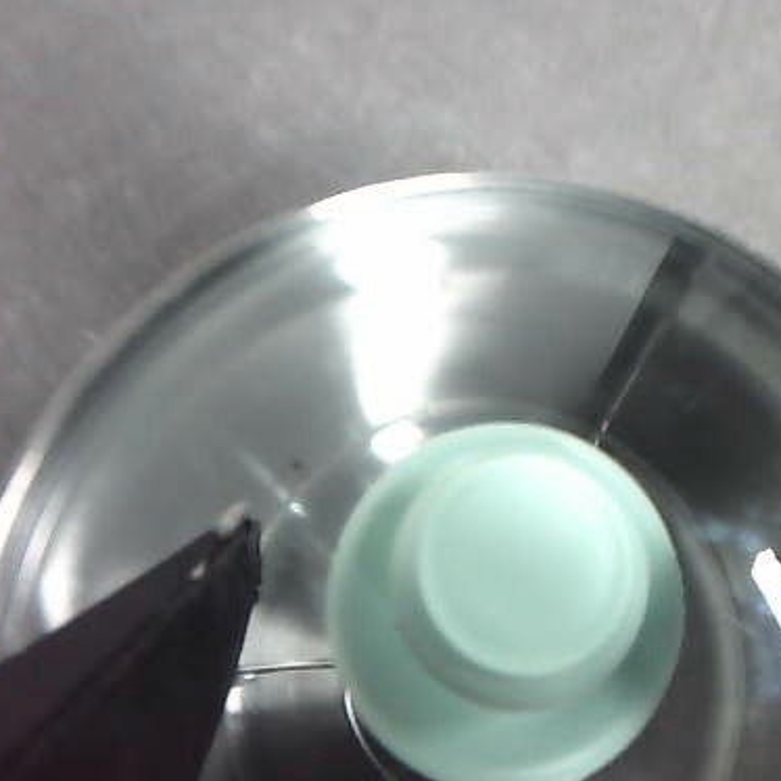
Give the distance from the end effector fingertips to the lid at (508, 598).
16 millimeters
